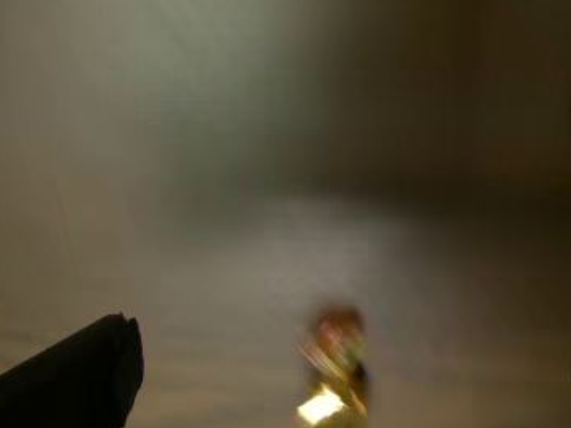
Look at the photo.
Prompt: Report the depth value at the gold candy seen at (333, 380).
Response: 6.7 inches.

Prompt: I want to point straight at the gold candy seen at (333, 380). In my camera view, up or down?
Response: Down.

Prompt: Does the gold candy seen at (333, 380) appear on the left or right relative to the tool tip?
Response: Left.

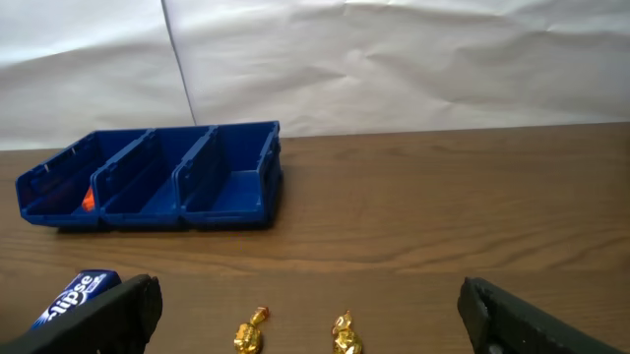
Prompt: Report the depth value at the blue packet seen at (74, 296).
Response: 11.1 inches.

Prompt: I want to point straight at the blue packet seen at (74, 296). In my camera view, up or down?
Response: Down.

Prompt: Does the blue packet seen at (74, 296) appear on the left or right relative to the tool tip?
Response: Left.

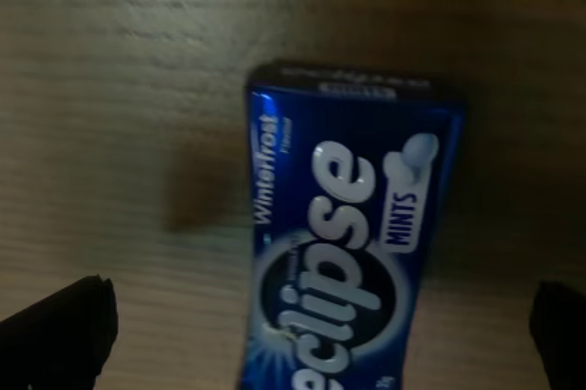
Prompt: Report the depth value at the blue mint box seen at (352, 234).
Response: 3.3 inches.

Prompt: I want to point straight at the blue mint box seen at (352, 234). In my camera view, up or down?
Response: Up.

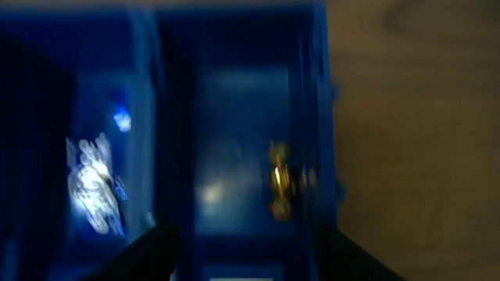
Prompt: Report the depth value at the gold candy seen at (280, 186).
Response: 7.5 inches.

